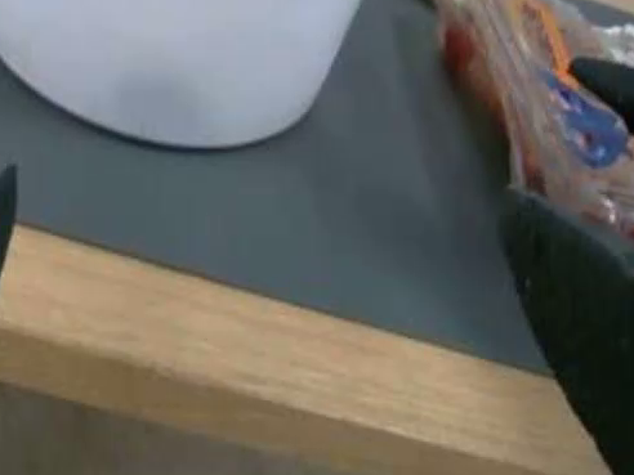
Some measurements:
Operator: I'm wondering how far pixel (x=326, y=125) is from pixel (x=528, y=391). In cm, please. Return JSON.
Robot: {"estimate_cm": 13.6}
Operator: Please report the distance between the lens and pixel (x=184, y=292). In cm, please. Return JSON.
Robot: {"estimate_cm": 23.1}
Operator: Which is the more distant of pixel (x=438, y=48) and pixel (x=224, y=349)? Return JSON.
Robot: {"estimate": "pixel (x=438, y=48)"}
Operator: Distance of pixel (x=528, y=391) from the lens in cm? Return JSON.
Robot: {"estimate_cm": 26.4}
